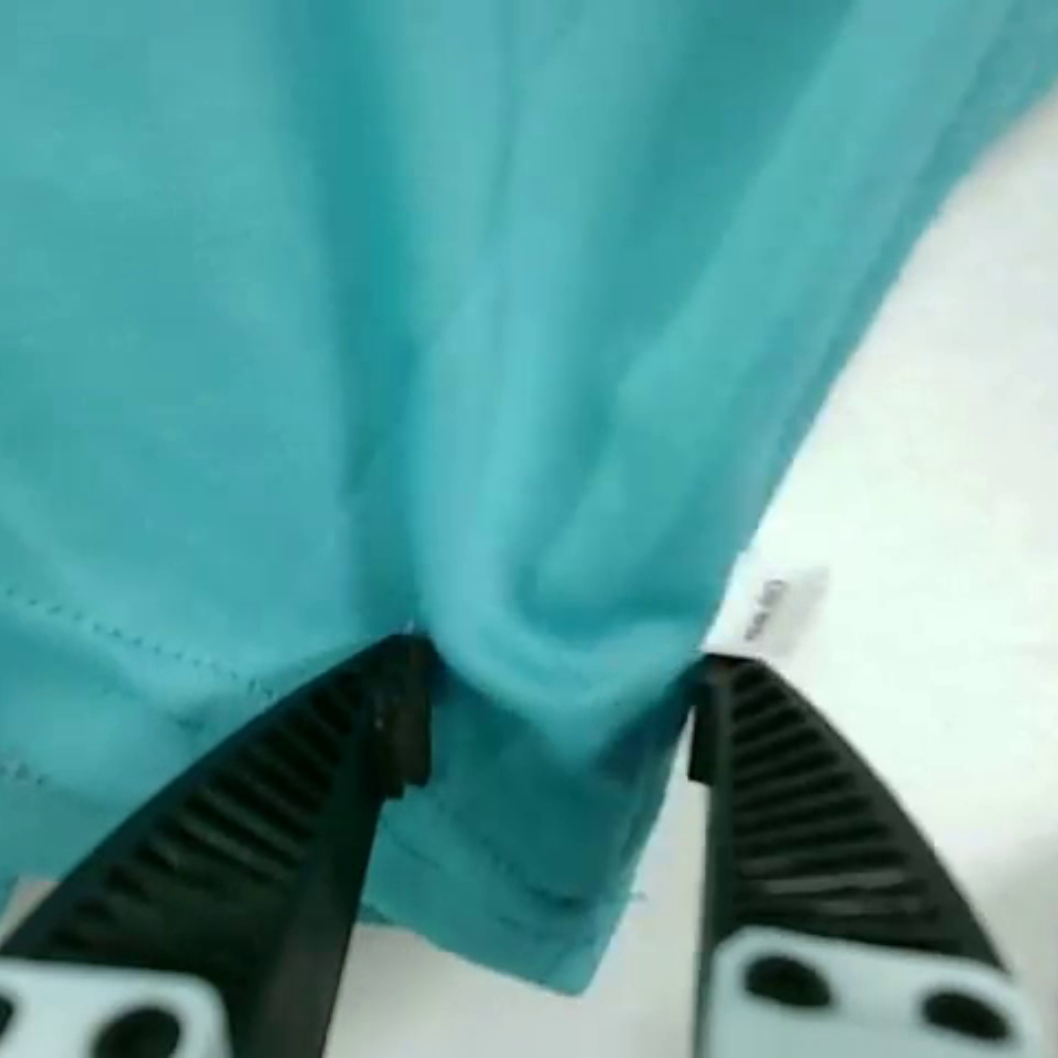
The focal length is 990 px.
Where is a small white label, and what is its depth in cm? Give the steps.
Pixel: (772, 600)
Edge pixels: (726, 593), (808, 626)
Span in pixels = √((808 − 726)² + (626 − 593)²) = 88 px
Real span ≈ 1.2 cm
Depth = focal length × real span / span in pixels = 990 × 1.2 / 88 = 13.5 cm
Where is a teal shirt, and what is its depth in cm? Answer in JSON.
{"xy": [228, 342], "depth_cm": 11.4}
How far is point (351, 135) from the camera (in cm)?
10.6
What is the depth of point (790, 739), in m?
0.104
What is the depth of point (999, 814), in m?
0.142
